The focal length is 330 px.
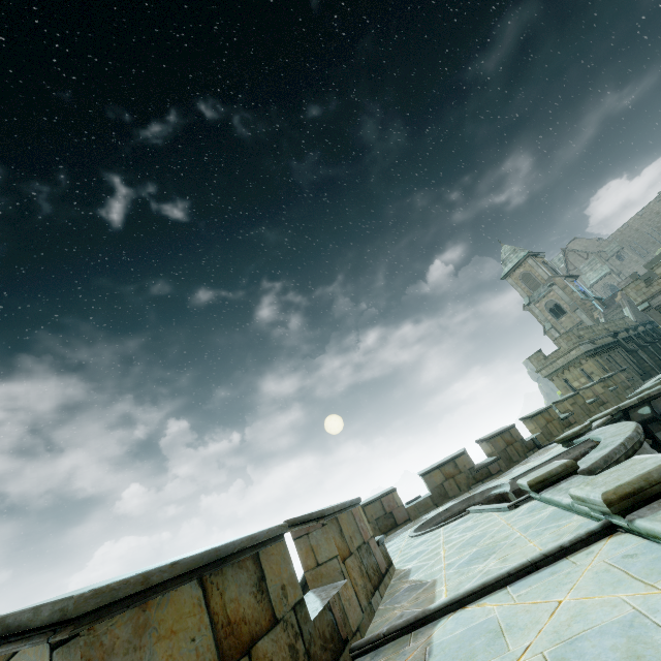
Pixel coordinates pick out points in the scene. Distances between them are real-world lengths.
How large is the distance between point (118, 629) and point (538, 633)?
2.74 meters

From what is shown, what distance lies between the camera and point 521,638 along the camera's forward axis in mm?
2406

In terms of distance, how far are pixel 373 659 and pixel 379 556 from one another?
305 cm

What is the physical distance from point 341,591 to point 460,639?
1.72 metres

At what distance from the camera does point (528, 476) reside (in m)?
6.41

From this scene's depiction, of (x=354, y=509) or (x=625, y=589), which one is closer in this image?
(x=625, y=589)

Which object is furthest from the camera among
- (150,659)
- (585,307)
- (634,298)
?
(585,307)

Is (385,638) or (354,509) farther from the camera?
(354,509)

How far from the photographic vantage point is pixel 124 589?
1.79 meters

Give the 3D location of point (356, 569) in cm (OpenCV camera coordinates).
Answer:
(39, 355, 490)

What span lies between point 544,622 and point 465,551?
3.34 metres

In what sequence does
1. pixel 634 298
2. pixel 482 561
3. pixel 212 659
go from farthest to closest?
pixel 634 298
pixel 482 561
pixel 212 659

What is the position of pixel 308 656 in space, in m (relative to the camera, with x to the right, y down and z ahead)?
(-0.20, 2.89, 2.93)

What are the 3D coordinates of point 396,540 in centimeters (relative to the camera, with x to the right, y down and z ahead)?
(214, 687, 1080)

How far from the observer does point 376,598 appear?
4.98 m

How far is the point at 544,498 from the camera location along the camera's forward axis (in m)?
5.51

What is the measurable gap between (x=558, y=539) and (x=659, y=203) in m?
88.4

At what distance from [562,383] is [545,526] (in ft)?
94.7

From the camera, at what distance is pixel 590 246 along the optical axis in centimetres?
7662

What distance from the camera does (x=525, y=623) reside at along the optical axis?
2568 millimetres

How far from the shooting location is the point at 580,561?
3066 mm

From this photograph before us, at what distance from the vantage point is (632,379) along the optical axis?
24234 mm

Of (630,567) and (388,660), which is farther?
(388,660)
